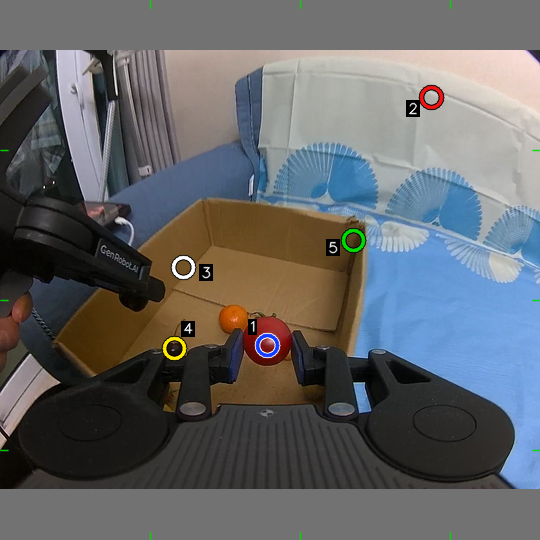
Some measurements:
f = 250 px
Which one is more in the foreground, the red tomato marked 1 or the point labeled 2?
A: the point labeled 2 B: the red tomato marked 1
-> B: the red tomato marked 1
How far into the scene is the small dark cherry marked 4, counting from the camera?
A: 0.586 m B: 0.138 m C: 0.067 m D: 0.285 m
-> D: 0.285 m
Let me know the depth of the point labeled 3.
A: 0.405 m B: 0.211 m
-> A: 0.405 m
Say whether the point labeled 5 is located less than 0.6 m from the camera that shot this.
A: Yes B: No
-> A: Yes
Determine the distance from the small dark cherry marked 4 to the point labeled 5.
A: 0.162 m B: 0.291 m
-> B: 0.291 m
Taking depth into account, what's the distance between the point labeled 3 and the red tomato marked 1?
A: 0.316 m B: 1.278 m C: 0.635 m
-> A: 0.316 m
